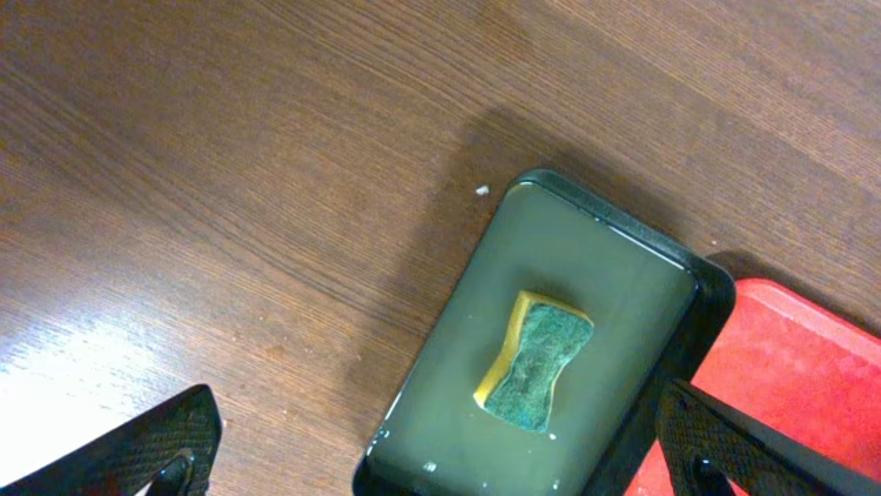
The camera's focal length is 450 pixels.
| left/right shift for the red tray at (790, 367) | right by 29.2 centimeters |
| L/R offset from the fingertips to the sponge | right by 7.7 centimeters |
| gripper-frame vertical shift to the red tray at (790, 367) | down by 18.0 centimeters |
